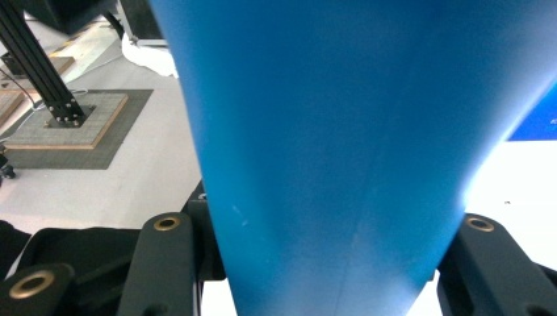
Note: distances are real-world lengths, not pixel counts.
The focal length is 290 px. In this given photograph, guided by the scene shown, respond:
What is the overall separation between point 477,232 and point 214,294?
0.584ft

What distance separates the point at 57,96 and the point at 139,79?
0.491m

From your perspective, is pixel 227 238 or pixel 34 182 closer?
pixel 227 238

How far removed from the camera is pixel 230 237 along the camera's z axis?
6.4 centimetres

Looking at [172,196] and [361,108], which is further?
[172,196]

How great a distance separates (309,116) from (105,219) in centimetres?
116.9

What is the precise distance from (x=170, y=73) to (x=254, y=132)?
5.878ft

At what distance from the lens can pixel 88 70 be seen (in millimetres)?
1771

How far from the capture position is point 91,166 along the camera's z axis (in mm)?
1191

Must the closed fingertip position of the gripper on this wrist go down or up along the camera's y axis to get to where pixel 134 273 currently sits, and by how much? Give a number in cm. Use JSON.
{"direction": "down", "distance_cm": 1.7}

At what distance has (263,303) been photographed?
75 mm

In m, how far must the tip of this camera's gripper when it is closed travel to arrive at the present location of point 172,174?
1.125

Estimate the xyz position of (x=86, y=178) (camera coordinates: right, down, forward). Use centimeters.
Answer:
(-77.8, 8.4, 115.0)

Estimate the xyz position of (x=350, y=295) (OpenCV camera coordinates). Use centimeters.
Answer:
(1.8, 3.4, 7.0)

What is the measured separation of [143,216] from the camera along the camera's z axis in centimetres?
100.6

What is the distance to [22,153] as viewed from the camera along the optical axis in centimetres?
125.4

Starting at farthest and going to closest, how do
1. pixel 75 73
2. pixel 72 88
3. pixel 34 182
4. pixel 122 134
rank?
1. pixel 75 73
2. pixel 72 88
3. pixel 122 134
4. pixel 34 182

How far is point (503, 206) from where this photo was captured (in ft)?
0.806

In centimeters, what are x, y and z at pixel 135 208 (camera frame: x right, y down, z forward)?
(-51.6, 18.5, 103.3)

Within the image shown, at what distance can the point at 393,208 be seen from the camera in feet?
0.174

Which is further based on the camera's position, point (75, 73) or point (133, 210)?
point (75, 73)

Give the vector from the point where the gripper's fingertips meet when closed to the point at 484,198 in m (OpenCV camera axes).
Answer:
(0.175, 0.030, 0.140)

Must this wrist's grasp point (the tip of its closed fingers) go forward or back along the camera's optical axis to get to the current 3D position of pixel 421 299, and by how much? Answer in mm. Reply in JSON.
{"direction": "forward", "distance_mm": 83}

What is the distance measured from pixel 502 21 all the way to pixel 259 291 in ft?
0.232

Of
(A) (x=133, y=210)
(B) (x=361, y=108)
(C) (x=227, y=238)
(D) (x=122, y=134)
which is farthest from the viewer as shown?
(D) (x=122, y=134)

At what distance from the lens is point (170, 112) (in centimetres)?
144.6

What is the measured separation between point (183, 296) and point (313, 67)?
47 mm
